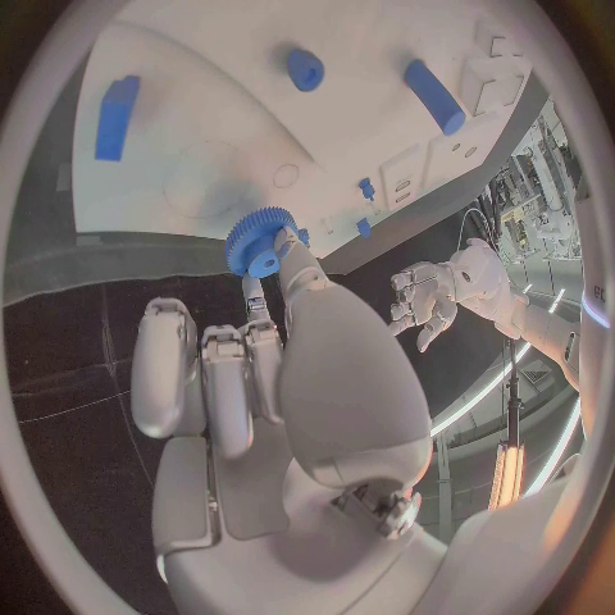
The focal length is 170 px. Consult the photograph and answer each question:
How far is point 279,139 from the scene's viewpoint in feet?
0.301

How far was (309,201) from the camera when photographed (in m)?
0.172

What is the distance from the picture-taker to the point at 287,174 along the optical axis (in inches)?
4.94

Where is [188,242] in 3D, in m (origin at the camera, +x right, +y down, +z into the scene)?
(-0.116, -0.053, 0.152)

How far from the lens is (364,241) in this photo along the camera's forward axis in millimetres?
395

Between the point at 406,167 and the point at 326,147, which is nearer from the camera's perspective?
the point at 326,147

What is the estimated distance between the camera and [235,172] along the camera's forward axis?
0.102 m

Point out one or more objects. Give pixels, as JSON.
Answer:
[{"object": "gear", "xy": [260, 241]}]

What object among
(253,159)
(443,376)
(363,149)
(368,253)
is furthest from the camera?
(443,376)

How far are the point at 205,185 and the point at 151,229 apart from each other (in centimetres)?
5.6

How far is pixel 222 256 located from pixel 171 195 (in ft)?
0.390

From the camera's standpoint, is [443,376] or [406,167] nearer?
[406,167]

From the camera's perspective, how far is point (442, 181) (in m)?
0.207

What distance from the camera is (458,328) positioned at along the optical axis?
0.893 m

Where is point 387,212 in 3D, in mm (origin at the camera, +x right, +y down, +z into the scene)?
(154, -136, 271)

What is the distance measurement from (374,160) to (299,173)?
81 millimetres

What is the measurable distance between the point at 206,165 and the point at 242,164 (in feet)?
0.080

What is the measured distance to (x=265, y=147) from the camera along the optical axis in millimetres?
94
